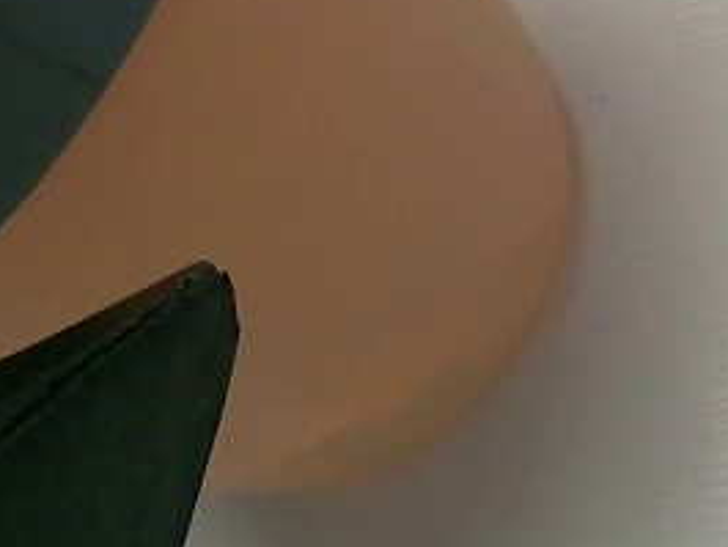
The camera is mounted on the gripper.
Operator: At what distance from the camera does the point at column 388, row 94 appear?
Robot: 25.5 centimeters
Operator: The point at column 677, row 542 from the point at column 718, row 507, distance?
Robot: 1.7 centimeters
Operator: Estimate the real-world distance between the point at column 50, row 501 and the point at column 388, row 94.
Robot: 16.4 centimeters
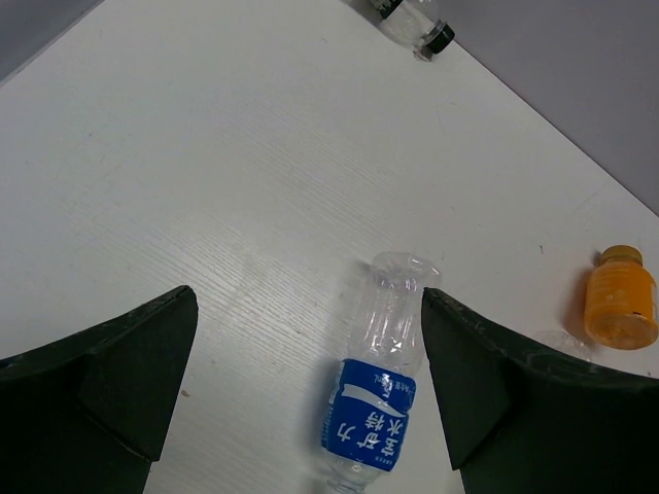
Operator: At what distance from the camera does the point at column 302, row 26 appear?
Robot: 42.1 centimeters
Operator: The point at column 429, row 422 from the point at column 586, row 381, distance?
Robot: 34.1 centimeters
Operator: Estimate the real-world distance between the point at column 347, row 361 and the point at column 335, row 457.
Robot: 6.8 centimeters
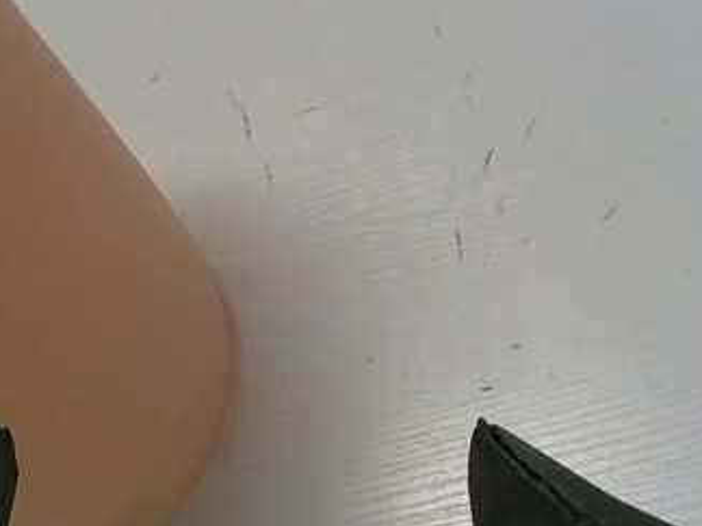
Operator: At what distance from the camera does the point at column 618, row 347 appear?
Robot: 34.7 centimeters
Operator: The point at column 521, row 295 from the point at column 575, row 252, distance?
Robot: 2.9 centimeters
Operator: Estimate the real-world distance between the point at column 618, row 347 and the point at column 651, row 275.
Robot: 3.4 centimeters
